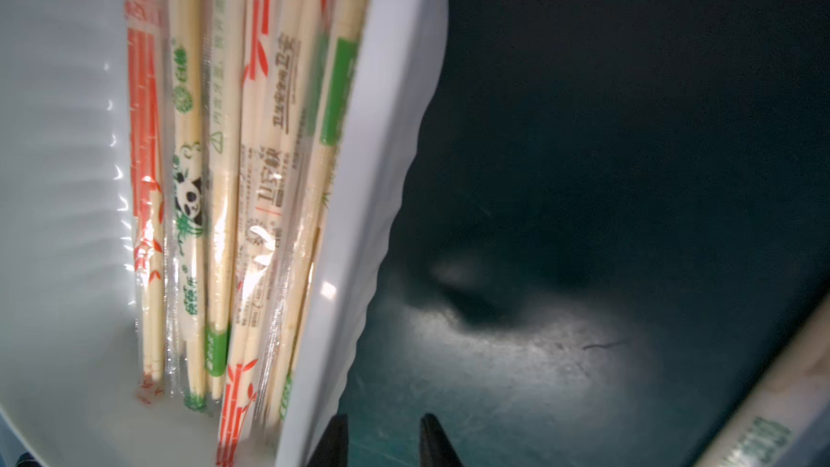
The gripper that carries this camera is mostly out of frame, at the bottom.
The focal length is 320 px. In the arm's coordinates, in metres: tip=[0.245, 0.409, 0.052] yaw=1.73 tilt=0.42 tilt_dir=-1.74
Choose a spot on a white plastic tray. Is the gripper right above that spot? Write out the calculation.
White plastic tray: pixel (24, 55)
Going straight down, the gripper lands at: (413, 366)
Error right in the picture ≈ -0.147 m
Error up in the picture ≈ 0.108 m
Picture right, in the arm's axes = (cos(yaw), sin(yaw)) = (cos(1.73), sin(1.73)) = (-0.159, 0.987)
Picture up, in the arm's axes = (-sin(yaw), cos(yaw)) = (-0.987, -0.159)
Move = error right × picture right + error up × picture up = -0.147 × (-0.159, 0.987) + 0.108 × (-0.987, -0.159) = (-0.083, -0.162) m
New position = tip + move = (0.245, 0.409) + (-0.083, -0.162) = (0.162, 0.247) m
Length of the move = √((-0.083)² + (-0.162)²) = 0.182 m
Lined up (within 0.02 m)? 0.182 ≥ 0.02, so no
